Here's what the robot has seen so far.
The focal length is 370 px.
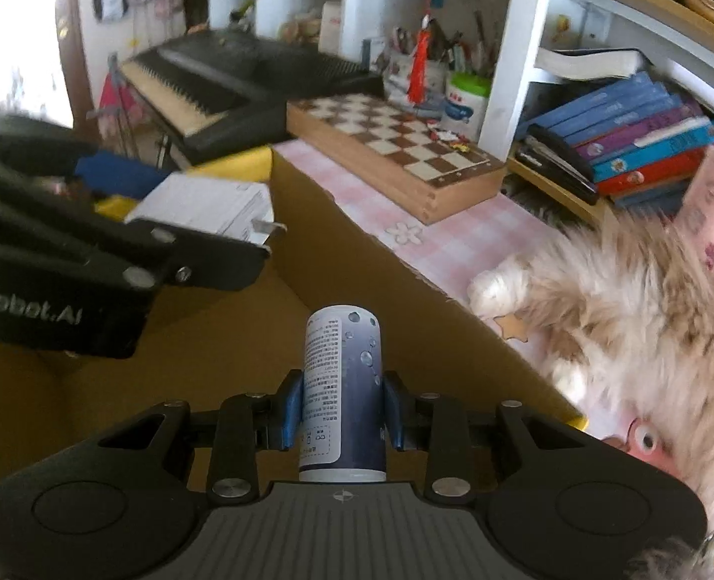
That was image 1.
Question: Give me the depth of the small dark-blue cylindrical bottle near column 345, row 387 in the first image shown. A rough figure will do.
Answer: 12 centimeters.

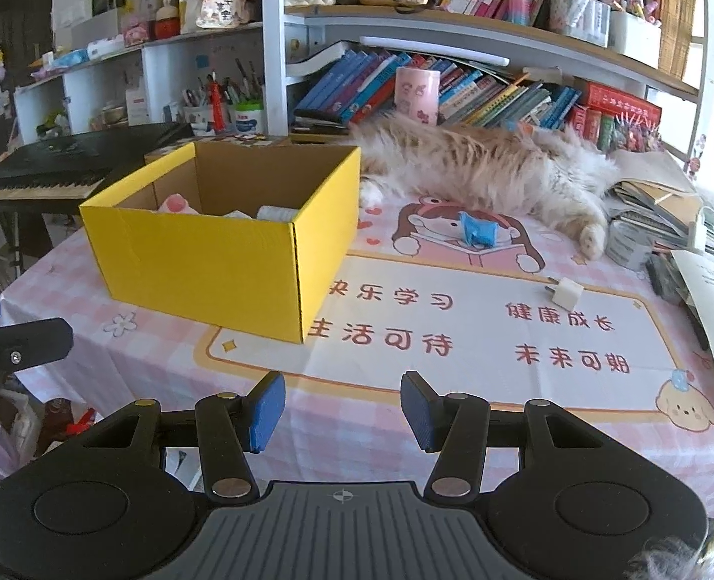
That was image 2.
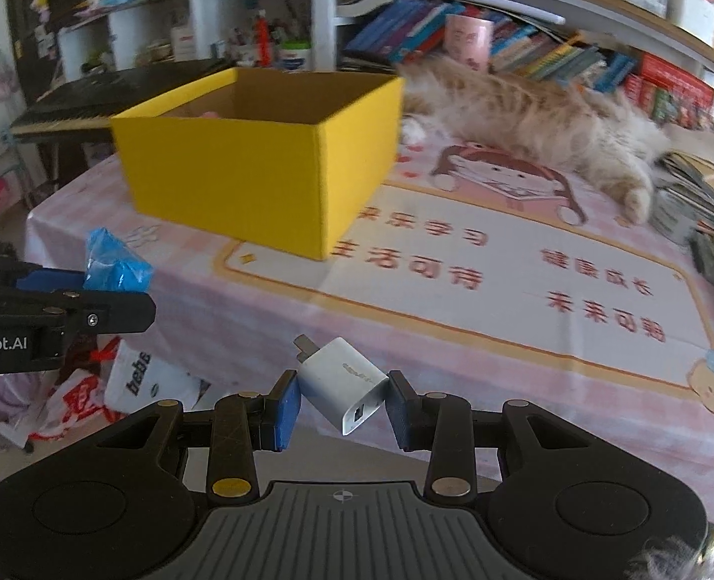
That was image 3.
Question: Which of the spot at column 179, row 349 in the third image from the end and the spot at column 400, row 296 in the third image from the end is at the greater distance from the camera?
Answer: The spot at column 179, row 349 in the third image from the end.

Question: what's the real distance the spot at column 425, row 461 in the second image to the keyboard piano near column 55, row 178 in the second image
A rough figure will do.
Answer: 100 centimeters.

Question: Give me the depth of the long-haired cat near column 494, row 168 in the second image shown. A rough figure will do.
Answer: 53 centimeters.

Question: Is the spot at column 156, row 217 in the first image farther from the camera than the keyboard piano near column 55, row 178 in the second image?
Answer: No.

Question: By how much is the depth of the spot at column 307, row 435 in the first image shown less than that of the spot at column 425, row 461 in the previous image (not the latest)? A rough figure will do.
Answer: 16 centimeters.

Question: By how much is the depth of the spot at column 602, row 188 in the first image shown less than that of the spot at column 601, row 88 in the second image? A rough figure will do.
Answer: 21 centimeters.

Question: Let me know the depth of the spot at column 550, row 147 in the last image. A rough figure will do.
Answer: 47 centimeters.

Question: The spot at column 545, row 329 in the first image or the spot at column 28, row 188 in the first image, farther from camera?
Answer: The spot at column 545, row 329 in the first image.

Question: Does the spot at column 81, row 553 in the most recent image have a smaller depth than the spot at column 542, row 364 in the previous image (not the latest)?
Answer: Yes.

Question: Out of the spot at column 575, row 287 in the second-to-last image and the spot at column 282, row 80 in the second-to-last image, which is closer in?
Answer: The spot at column 575, row 287 in the second-to-last image.

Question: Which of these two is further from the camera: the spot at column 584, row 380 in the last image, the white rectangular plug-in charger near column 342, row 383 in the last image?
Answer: The spot at column 584, row 380 in the last image.

